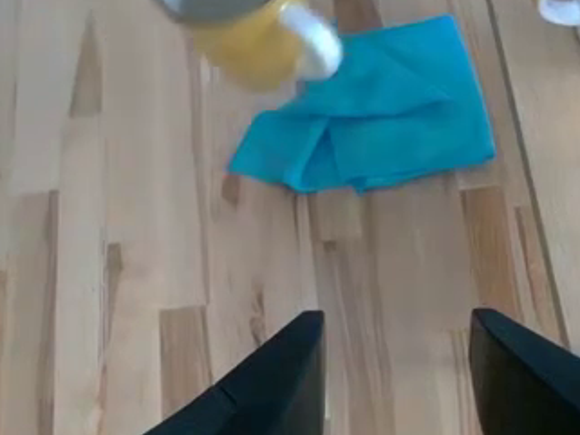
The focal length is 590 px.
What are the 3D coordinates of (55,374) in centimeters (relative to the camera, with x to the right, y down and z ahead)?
(-19.2, 13.0, 49.9)

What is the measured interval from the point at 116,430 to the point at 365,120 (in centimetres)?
33.2

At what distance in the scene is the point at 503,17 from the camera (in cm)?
38.5

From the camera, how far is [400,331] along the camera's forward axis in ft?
1.556

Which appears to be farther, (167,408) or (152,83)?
(152,83)

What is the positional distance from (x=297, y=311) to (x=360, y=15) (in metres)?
0.295

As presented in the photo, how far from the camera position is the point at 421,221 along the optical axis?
501 mm

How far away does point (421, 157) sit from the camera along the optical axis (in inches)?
19.89

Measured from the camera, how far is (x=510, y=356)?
0.082m

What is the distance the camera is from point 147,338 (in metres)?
0.499

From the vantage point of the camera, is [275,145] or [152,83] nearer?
[275,145]

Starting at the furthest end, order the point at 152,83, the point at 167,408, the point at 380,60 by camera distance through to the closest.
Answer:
the point at 152,83
the point at 380,60
the point at 167,408

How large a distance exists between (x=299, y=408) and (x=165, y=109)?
52.2cm

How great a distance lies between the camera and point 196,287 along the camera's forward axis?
50.7cm

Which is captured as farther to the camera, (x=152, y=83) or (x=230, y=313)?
(x=152, y=83)

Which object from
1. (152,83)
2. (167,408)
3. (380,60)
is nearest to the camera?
(167,408)

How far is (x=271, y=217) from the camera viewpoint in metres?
0.519

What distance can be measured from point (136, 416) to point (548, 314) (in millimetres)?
346

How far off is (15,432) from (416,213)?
37.6 centimetres

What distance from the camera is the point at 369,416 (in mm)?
456

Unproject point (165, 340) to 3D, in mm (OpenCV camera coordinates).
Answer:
(-102, 103, 497)

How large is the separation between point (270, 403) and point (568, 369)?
0.041m

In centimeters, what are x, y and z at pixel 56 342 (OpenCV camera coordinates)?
(-19.4, 10.5, 50.7)
